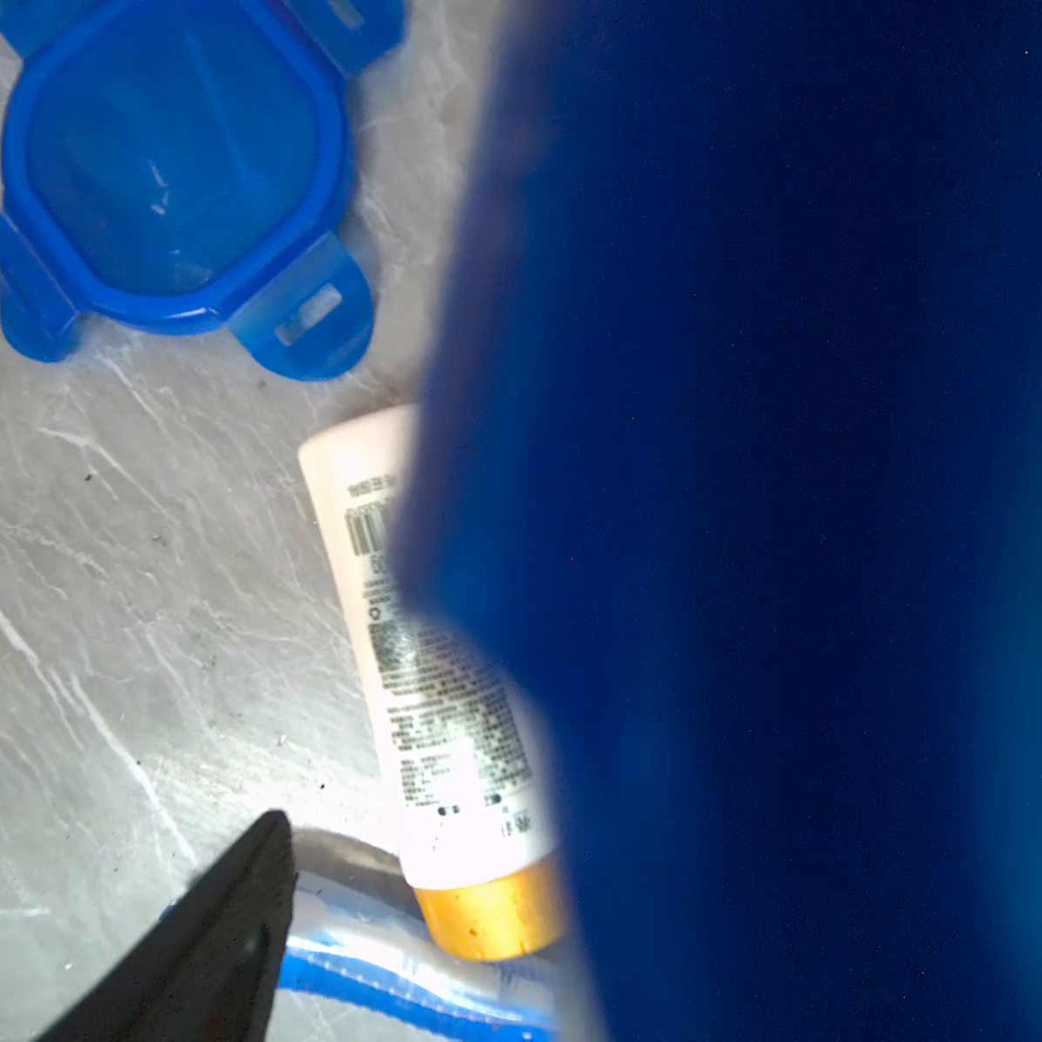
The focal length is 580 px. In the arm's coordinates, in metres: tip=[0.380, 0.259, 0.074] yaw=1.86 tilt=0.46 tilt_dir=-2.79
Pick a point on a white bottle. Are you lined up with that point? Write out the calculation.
White bottle: at (451, 735)
Spot straight below the gripper: (519, 748)
Error right in the picture ≈ -0.016 m
Error up in the picture ≈ 0.004 m
Picture right, in the arm's axes = (cos(yaw), sin(yaw)) = (cos(1.86), sin(1.86)) = (-0.285, 0.958)
Picture up, in the arm's axes = (-sin(yaw), cos(yaw)) = (-0.958, -0.285)
Move = error right × picture right + error up × picture up = -0.016 × (-0.285, 0.958) + 0.004 × (-0.958, -0.285) = (0.001, -0.016) m
New position = tip + move = (0.380, 0.259) + (0.001, -0.016) = (0.381, 0.243) m
Length of the move = √(0.001² + (-0.016)²) = 0.016 m
Lined up (within 0.02 m)? 0.016 < 0.02, so yes
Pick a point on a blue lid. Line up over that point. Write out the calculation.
Blue lid: at (178, 161)
Spot straight below the gripper: (519, 748)
Error right in the picture ≈ -0.085 m
Error up in the picture ≈ 0.131 m
Picture right, in the arm's axes = (cos(yaw), sin(yaw)) = (cos(1.86), sin(1.86)) = (-0.285, 0.958)
Picture up, in the arm's axes = (-sin(yaw), cos(yaw)) = (-0.958, -0.285)
Move = error right × picture right + error up × picture up = -0.085 × (-0.285, 0.958) + 0.131 × (-0.958, -0.285) = (-0.101, -0.119) m
New position = tip + move = (0.380, 0.259) + (-0.101, -0.119) = (0.279, 0.140) m
Length of the move = √((-0.101)² + (-0.119)²) = 0.156 m
Lined up already (within 0.02 m)? 0.156 ≥ 0.02, so no
